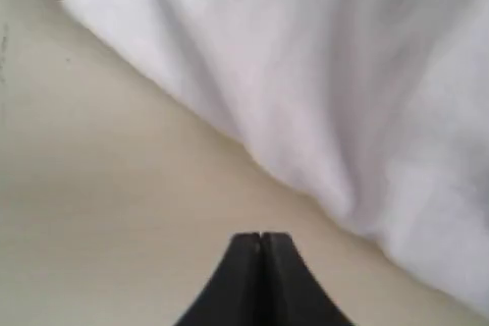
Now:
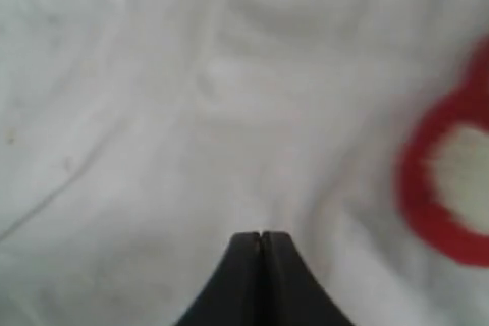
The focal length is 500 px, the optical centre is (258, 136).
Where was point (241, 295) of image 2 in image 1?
on the gripper
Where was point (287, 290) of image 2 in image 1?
on the gripper
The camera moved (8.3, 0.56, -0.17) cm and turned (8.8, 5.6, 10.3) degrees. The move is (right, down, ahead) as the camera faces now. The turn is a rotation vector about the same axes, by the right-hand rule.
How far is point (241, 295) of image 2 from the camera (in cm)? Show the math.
Same point in image 1: it moves with the camera, so can't triangulate
Estimated depth: about 8.7 cm
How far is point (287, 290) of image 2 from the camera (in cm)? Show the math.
Same point in image 1: it moves with the camera, so can't triangulate
Estimated depth: about 8.8 cm
